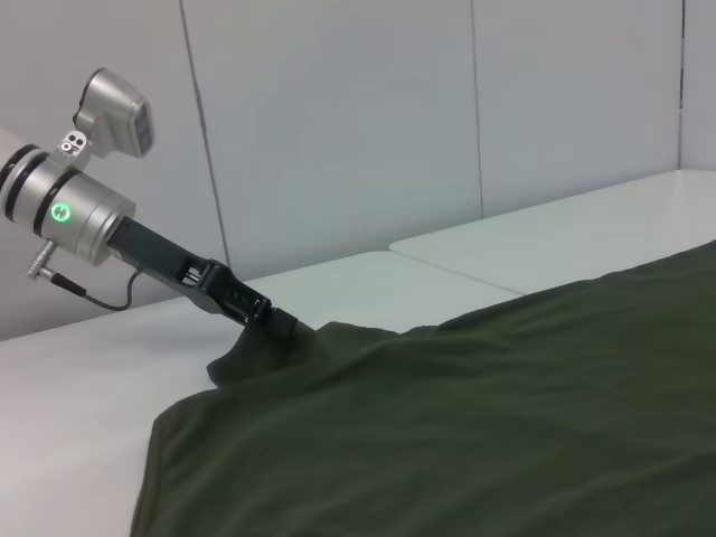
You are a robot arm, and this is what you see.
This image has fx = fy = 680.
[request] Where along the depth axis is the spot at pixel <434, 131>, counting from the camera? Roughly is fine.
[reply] Approx. 922 mm
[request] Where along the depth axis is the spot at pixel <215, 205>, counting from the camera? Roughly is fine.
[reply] Approx. 818 mm
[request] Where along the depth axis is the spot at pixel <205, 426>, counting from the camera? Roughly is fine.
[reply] Approx. 456 mm
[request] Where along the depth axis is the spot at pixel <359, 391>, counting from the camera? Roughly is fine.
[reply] Approx. 485 mm
